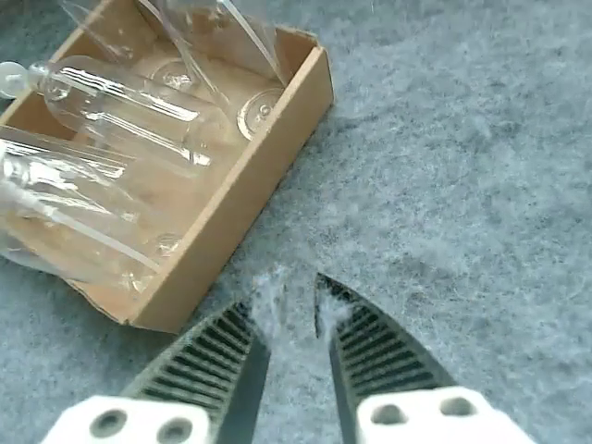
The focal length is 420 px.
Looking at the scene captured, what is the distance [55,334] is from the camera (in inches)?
8.78

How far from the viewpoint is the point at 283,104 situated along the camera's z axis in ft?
0.635

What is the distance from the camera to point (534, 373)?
6.55 inches

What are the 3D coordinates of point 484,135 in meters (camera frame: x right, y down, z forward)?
(0.094, -0.042, 0.208)

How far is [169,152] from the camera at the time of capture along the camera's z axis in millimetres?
250

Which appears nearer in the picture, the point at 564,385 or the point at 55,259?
the point at 564,385

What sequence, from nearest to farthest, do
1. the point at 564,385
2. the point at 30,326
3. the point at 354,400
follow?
the point at 354,400, the point at 564,385, the point at 30,326

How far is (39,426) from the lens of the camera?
20.6 cm

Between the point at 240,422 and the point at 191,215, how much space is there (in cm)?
15.1

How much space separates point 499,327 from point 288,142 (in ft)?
0.420

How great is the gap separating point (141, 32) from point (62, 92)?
2.55 inches

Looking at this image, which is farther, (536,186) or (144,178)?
(144,178)

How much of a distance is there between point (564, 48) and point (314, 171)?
0.144 meters

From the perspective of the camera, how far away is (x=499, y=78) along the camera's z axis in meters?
0.218

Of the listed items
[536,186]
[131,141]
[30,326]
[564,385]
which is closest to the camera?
[564,385]

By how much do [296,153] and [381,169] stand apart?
4.6cm

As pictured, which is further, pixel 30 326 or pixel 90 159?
pixel 90 159

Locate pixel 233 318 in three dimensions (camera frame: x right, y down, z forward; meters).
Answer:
(-0.016, 0.026, 0.112)

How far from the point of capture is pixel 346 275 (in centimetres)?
19.9

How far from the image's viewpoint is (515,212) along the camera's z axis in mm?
191

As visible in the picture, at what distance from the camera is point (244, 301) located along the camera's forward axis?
0.117 metres

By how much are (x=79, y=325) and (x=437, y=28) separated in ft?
0.841

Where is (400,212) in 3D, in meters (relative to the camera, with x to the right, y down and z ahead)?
(0.052, -0.004, 0.204)
